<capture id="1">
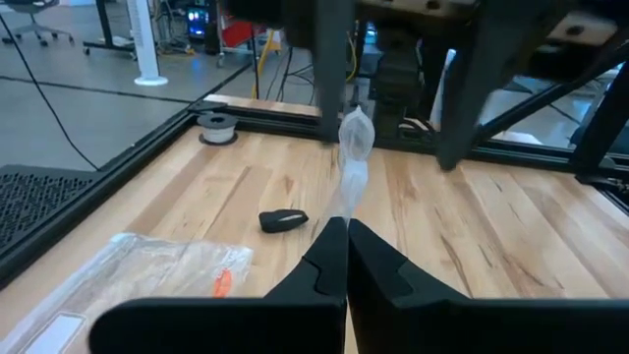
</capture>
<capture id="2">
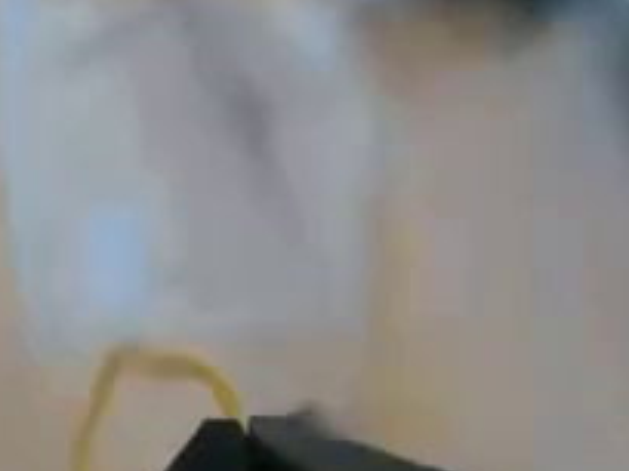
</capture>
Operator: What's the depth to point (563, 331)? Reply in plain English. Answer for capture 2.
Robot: That's 40.2cm.
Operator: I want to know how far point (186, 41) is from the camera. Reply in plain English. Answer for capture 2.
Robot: Maybe 41.8cm.
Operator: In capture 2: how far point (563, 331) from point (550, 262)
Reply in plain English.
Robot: Around 3.0cm.
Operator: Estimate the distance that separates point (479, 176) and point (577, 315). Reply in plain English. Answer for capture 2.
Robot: Somewhere around 6.9cm.
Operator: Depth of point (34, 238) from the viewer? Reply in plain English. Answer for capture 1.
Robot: Close to 30.8cm.
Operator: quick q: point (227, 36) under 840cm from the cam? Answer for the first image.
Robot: yep
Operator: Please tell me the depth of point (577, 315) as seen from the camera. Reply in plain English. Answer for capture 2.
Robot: 40.8cm from the camera.
